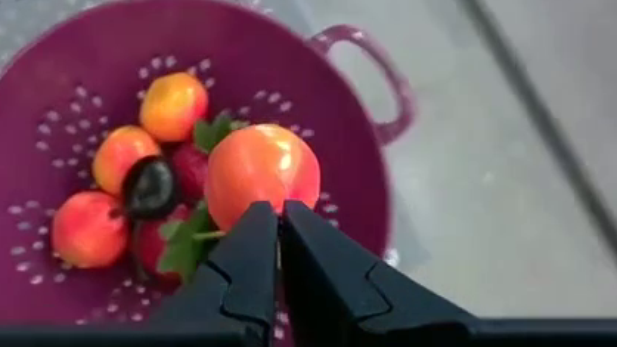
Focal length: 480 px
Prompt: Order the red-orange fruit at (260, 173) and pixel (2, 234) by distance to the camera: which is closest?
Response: red-orange fruit at (260, 173)

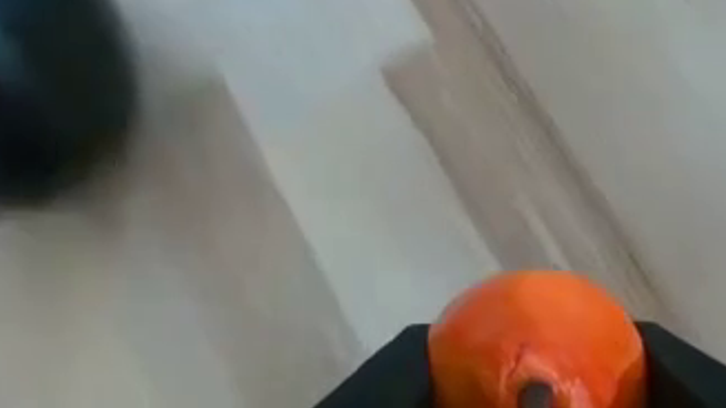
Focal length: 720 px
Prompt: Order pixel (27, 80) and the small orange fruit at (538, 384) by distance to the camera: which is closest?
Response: small orange fruit at (538, 384)

